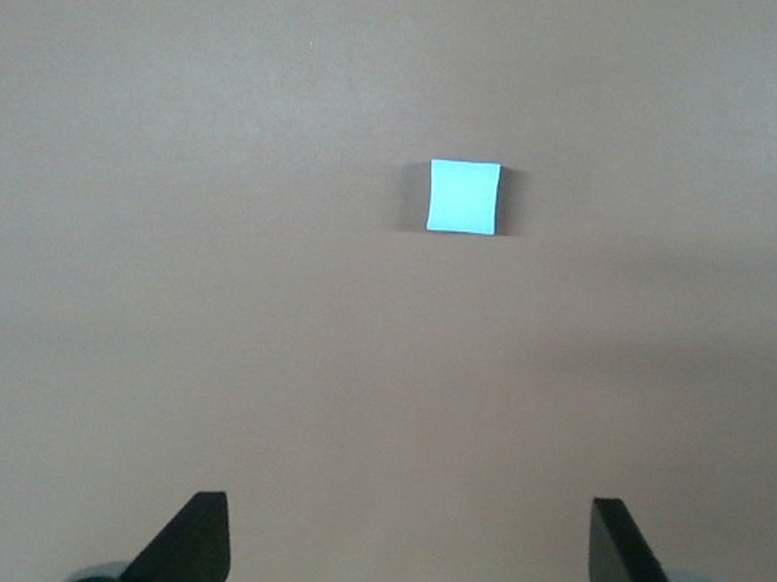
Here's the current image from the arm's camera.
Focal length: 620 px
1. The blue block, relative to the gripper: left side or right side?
right
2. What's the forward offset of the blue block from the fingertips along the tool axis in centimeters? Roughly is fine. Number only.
38
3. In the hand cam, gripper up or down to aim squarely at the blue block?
up
